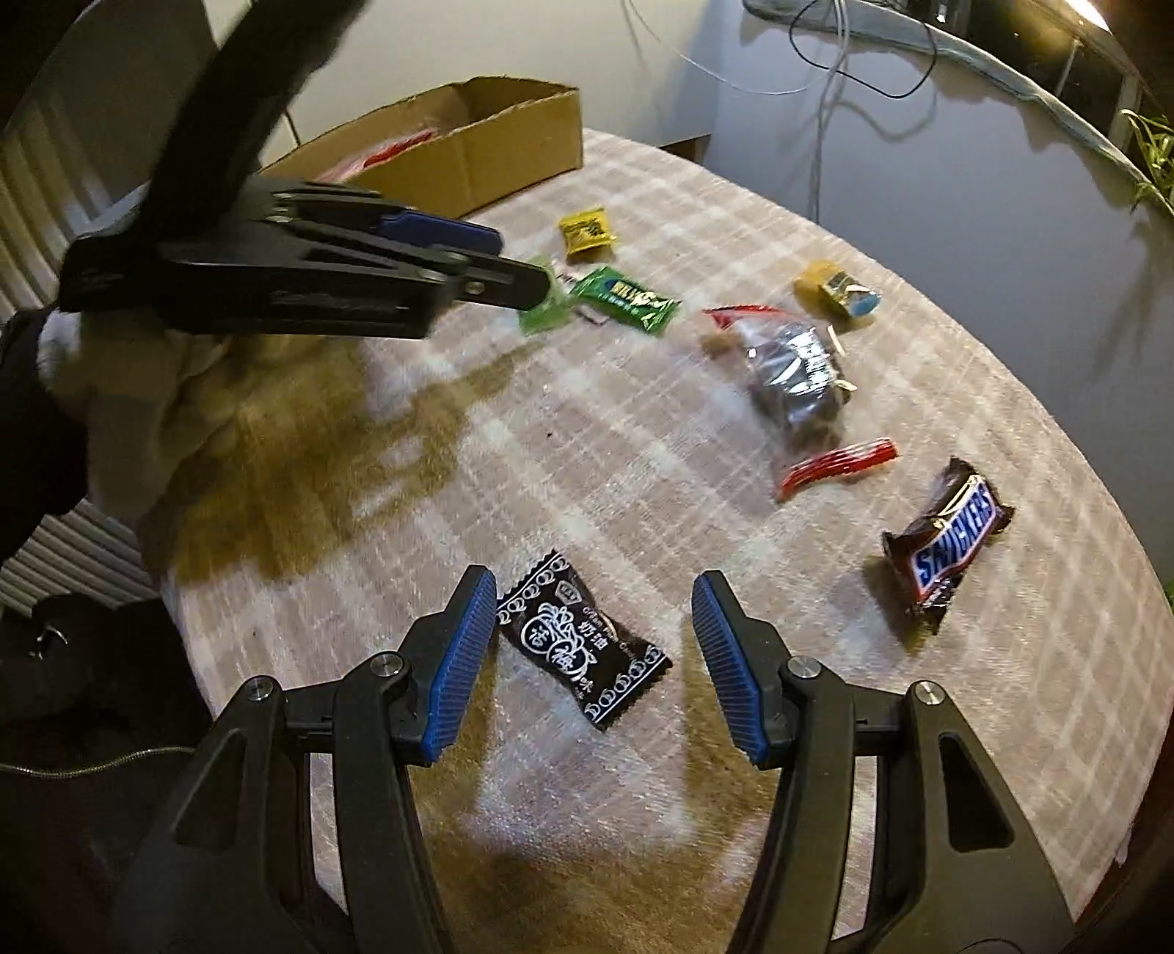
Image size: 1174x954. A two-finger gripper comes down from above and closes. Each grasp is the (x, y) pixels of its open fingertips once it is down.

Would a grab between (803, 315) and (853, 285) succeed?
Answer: Yes

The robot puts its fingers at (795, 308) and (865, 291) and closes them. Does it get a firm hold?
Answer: Yes

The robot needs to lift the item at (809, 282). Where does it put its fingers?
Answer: [[773, 263], [895, 340]]

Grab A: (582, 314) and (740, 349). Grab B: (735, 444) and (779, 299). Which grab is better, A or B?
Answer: B

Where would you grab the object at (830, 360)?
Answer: [[732, 403], [847, 375]]

